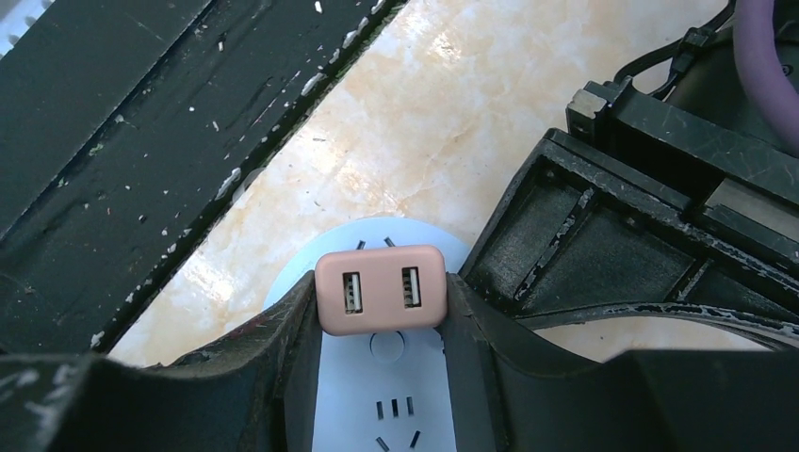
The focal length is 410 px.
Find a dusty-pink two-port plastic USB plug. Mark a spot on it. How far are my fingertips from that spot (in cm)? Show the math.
Where the fingertips would meet: pixel (388, 285), depth ≈ 14.9 cm
Dusty-pink two-port plastic USB plug: pixel (381, 286), depth ≈ 12.3 cm
Ahead = object depth − fingertip depth = 12.3 − 14.9 = -2.6 cm
Right of the fingertips ≈ -0.2 cm
Down from the fingertips ≈ -0.3 cm
Total distance = √(ahead² + right² + down²) = √((-2.6)² + (-0.2)² + (-0.3)²) = 2.6 cm
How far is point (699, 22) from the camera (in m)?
0.22
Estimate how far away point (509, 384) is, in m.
0.07
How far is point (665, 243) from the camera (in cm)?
12.6
